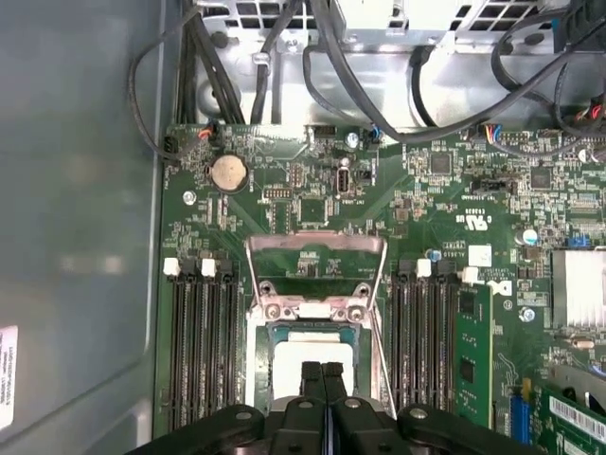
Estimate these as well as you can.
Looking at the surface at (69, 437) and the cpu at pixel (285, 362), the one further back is the cpu at pixel (285, 362).
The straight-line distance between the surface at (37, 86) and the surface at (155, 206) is 9.9 centimetres.
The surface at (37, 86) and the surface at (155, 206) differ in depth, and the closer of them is the surface at (37, 86).
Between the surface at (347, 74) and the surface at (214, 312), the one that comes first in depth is the surface at (347, 74).
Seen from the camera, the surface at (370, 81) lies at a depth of 23.7 centimetres.
